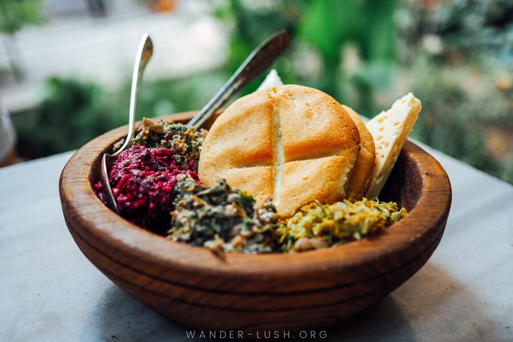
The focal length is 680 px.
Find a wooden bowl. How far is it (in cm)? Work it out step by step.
Pixel: (256, 275)
Edges: (85, 255), (430, 255)
Size in the image = 430 − 85 = 345 px
Real size ≈ 20.1 cm
Distance from the camera = focal length × real size ÷ size in the image = 680 × 20.1 ÷ 345 = 39.6 cm
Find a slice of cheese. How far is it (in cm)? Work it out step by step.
Pixel: (391, 137)
Edges: (368, 198), (408, 93)
Size in the image = √((408 − 368)² + (198 − 93)²) = 112 px
Real size ≈ 8.3 cm
Distance from the camera = focal length × real size ÷ size in the image = 680 × 8.3 ÷ 112 = 50.4 cm
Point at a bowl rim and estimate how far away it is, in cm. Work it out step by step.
Pixel: (244, 265)
Edges: (68, 223), (438, 240)
Size in the image = √((438 − 68)² + (240 − 223)²) = 370 px
Real size ≈ 22.0 cm
Distance from the camera = focal length × real size ÷ size in the image = 680 × 22.0 ÷ 370 = 40.4 cm
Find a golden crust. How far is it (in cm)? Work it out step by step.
Pixel: (283, 147)
Edges: (203, 147), (359, 146)
Size in the image = √((359 − 203)² + (147 − 146)²) = 156 px
Real size ≈ 11.3 cm
Distance from the camera = focal length × real size ÷ size in the image = 680 × 11.3 ÷ 156 = 49.3 cm
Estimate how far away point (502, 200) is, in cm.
60.4
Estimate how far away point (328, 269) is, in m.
0.382
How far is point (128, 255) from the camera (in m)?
0.396
